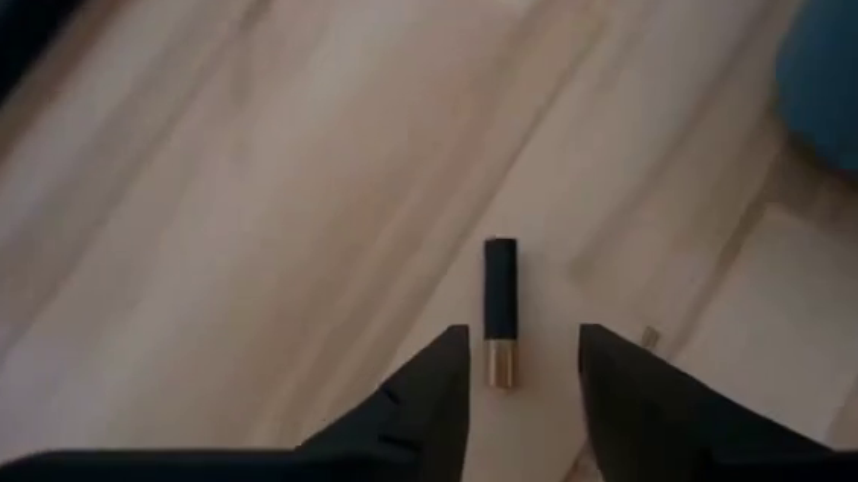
Operator: tcp to the dark battery located at (502, 294) along the approach axis, how far
Robot: 35 mm
